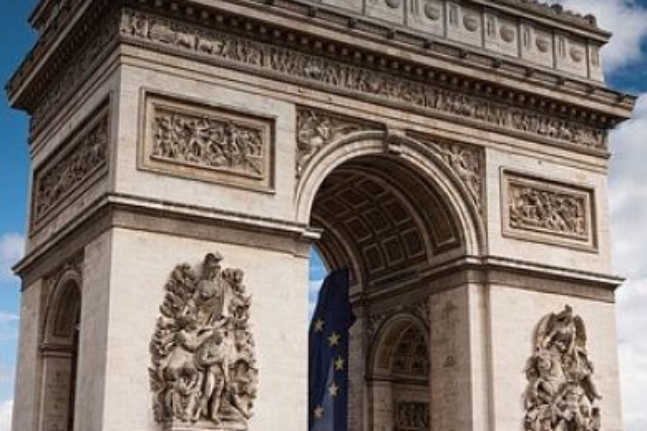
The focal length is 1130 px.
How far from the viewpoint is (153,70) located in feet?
95.2

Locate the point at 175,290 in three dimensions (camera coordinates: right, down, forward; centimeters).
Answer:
(-371, 189, 2799)

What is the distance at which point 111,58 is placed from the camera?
29.2 meters

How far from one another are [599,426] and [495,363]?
4131 millimetres

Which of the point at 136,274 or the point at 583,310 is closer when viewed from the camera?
the point at 136,274

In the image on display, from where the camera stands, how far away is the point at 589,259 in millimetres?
35861

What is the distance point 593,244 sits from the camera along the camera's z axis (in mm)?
36164

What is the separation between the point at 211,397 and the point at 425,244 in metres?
10.4

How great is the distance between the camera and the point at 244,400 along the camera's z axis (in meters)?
27.9

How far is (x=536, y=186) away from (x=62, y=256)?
1477cm

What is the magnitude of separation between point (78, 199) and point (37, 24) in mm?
8734

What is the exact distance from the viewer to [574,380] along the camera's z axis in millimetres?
33748

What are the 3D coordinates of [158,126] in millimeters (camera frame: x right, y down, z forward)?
(-4263, -2292, 29000)

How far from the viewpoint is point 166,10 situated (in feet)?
96.3

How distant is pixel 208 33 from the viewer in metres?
30.2

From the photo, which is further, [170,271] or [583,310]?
[583,310]

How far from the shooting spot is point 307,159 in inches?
1232

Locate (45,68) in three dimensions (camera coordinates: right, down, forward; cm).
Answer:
(-838, -443, 3378)

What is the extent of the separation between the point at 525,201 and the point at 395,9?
7.13m

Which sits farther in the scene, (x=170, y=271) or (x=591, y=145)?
(x=591, y=145)

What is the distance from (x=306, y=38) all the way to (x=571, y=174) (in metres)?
10.4
